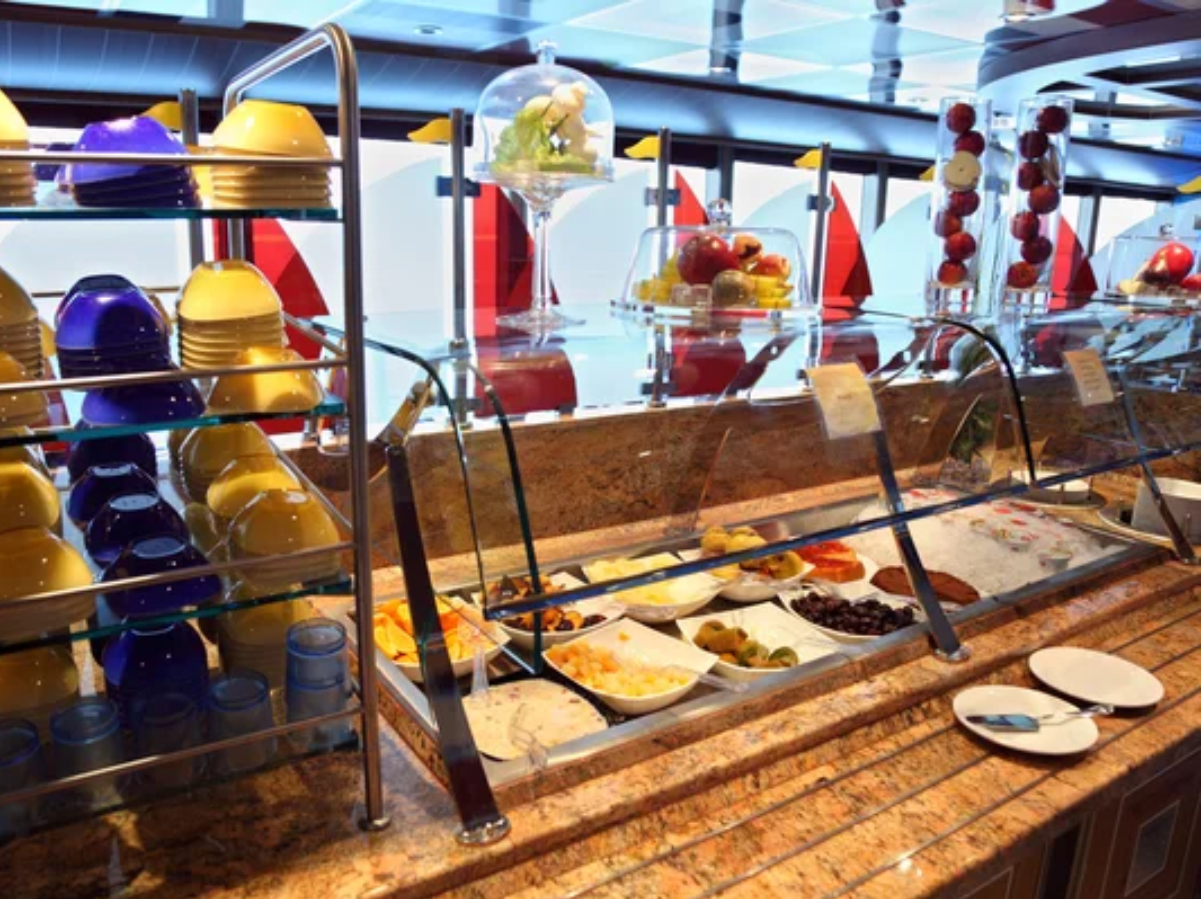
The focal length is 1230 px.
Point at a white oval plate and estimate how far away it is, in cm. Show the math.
Position in the image: (1033, 708)
Edges: (954, 699), (1096, 740)
Apparent span = √((1096 − 954)² + (740 − 699)²) = 148 px
True span ≈ 19.4 cm
Distance = focal length × true span ÷ apparent span = 1230 × 19.4 ÷ 148 = 161.2 cm
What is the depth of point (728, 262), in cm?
192.6
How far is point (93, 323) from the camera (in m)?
1.161
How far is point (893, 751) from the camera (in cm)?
154.1
